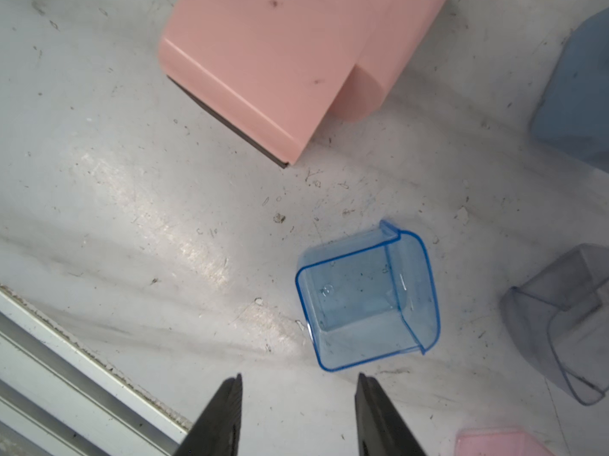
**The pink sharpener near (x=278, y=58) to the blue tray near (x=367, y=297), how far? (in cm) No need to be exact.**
12cm

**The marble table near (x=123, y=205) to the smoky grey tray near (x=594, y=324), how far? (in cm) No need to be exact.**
26cm

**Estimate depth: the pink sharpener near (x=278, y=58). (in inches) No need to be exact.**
3in

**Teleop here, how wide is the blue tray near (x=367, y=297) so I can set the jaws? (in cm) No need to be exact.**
7cm

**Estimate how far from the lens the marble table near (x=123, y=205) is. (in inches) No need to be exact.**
5in

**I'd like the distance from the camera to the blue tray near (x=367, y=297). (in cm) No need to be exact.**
15cm

